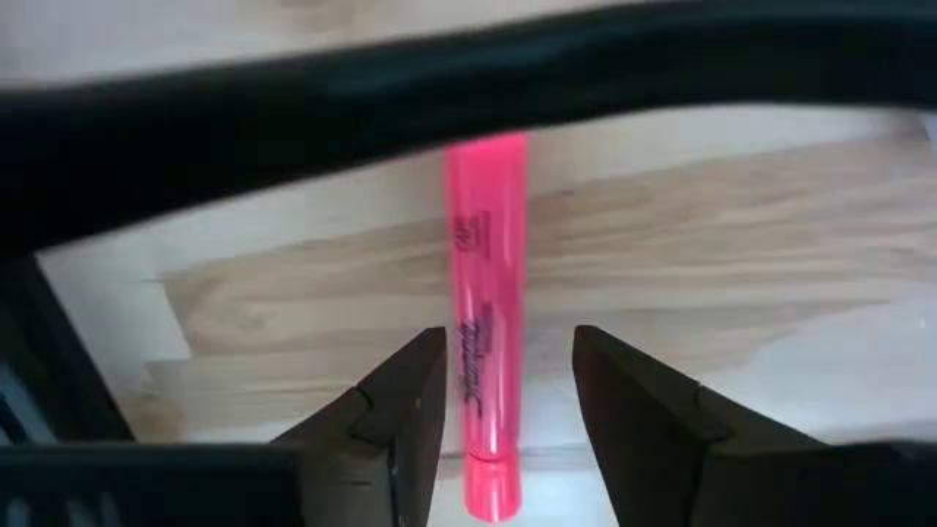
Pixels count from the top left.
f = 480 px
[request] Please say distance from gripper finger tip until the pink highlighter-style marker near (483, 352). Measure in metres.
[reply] 0.010 m
